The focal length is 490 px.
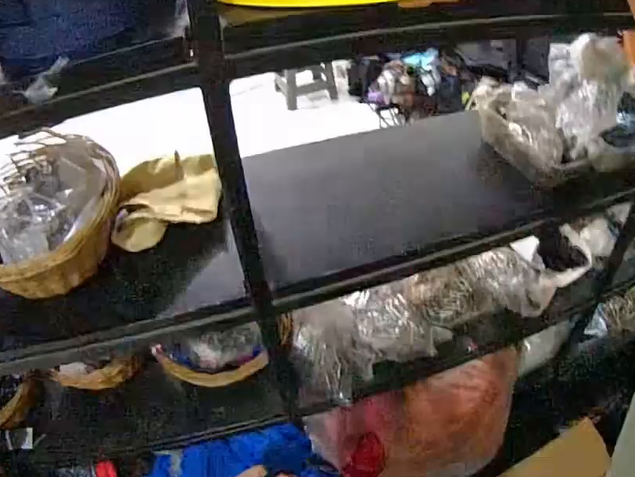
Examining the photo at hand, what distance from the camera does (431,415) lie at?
75.3 centimetres

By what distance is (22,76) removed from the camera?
277mm

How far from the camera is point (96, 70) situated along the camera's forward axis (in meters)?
0.285

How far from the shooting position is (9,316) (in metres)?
0.531

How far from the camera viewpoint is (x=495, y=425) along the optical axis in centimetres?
81.3

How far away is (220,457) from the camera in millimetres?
700

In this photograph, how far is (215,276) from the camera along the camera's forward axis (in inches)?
20.00

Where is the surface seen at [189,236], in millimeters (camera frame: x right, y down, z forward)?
(-142, -1, 531)

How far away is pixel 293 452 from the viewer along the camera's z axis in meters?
0.711

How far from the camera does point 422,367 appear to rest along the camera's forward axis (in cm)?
72.5
